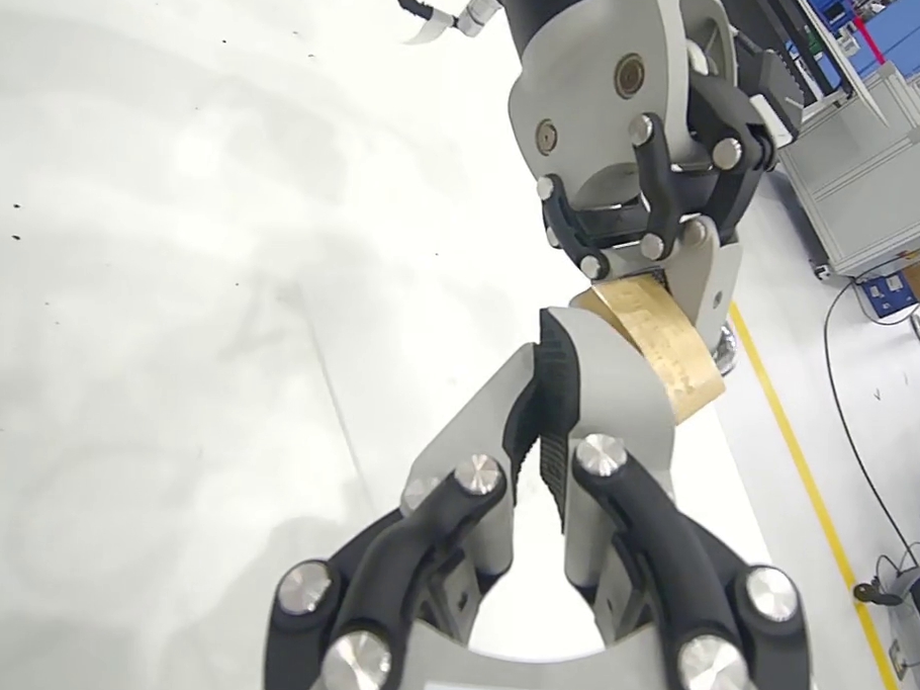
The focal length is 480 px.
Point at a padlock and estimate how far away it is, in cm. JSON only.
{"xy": [664, 345], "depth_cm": 14.9}
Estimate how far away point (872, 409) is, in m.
2.726
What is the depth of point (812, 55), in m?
2.522
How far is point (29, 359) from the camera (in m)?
0.218
